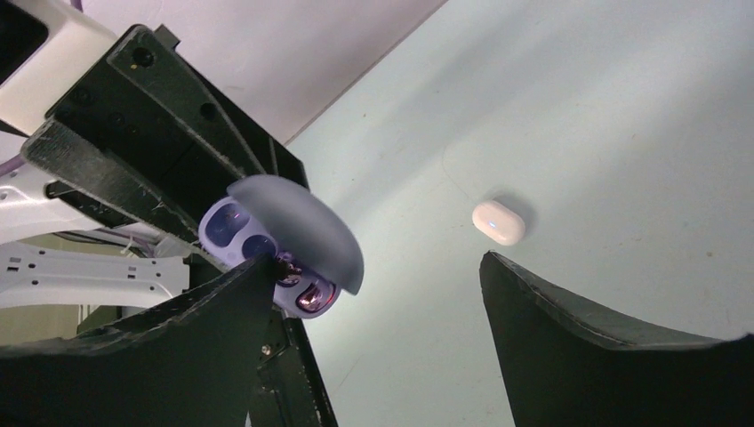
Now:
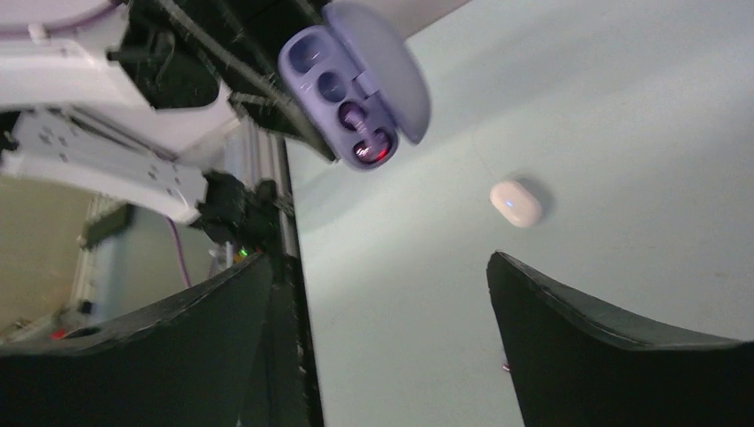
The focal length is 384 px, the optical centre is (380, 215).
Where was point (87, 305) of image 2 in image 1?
hidden
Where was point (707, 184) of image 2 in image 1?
[675, 167]
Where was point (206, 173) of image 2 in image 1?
[187, 259]
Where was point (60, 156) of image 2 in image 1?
[32, 283]
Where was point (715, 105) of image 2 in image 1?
[662, 90]
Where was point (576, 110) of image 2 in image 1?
[535, 119]
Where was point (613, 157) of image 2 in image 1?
[580, 157]
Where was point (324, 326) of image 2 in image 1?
[339, 384]
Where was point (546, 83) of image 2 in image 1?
[500, 97]
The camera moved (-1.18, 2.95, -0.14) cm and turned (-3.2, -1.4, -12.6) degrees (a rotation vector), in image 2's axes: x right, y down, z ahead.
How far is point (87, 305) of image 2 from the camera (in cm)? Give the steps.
Same point in image 1: hidden, so can't triangulate
Depth ≈ 80.6 cm
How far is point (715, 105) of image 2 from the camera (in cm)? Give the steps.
Same point in image 1: (662, 90)
Lens distortion: small
With the camera's turn undone = (662, 90) rotated by (3.2, 1.4, 12.6) degrees = (705, 132)
Parallax in y = 132 - 105 = 27 px
Pixels from centre = 132 - 215 = -83 px
Depth = (focal length × move down - pixels from centre × move ahead) / parallax = (384 × 2.95 - (-83) × (-0.14)) / 27 = (1132.8 - 11.62) / 27 = 1121.18 / 27 = 41.5 cm
